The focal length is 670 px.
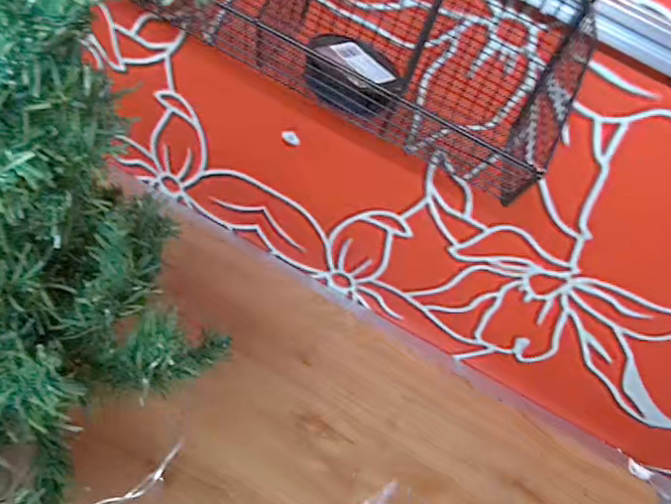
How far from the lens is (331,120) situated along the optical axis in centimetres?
69.4

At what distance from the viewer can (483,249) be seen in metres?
0.73

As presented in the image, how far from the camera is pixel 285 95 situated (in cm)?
69.7

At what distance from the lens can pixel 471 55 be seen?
0.62 metres

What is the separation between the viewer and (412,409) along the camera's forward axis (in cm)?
70.8

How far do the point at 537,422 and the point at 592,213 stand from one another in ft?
0.76

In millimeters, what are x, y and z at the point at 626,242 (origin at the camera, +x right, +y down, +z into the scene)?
(295, -12, 683)

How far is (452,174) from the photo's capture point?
2.249ft

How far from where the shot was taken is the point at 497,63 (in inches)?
24.18

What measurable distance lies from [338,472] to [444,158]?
301 millimetres

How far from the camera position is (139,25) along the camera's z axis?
704 mm

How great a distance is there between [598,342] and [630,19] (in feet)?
1.11

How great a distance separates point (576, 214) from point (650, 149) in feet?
0.30

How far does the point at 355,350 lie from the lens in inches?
28.74

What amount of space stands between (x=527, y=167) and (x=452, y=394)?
0.25 meters

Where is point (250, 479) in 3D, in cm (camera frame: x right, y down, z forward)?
(-7.4, 18.0, 58.8)

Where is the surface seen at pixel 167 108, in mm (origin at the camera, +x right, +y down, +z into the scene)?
(-193, -155, 749)

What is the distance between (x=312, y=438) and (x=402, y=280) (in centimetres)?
21.7
